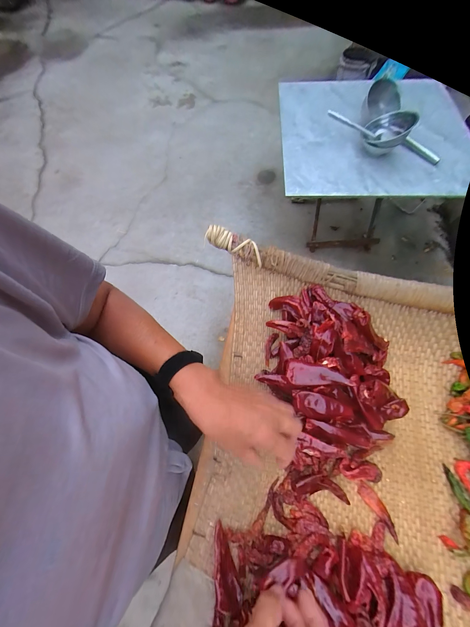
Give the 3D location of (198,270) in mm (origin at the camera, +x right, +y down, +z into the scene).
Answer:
(-213, -250, 1354)

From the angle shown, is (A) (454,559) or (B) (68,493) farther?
(A) (454,559)

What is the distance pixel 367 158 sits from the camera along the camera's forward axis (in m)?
0.965

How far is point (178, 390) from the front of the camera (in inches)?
10.19

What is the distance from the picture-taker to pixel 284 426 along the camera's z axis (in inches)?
10.65

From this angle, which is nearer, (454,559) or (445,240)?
(454,559)

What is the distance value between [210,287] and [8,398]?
121.1 cm

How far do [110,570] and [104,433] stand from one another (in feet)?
0.347

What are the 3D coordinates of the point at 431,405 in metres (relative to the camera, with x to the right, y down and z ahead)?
(0.337, 0.157, 0.395)

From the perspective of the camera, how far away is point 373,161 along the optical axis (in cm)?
95.9

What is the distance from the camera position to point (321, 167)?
3.128 feet

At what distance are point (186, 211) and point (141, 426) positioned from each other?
4.673 ft

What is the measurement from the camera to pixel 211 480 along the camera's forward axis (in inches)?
12.86

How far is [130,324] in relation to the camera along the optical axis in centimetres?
29.7

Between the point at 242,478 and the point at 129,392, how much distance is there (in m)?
0.235

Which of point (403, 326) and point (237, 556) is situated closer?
point (237, 556)

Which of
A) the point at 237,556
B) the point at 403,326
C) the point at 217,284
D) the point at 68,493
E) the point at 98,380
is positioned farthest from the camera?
the point at 217,284

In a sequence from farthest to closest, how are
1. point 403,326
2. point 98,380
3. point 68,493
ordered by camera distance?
point 403,326 → point 98,380 → point 68,493

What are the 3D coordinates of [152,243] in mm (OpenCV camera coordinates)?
(-490, -418, 1372)

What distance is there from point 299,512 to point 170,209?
1480 mm

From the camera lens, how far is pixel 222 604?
265 millimetres

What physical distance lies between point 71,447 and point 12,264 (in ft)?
0.452

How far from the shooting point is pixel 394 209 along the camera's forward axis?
1.555m
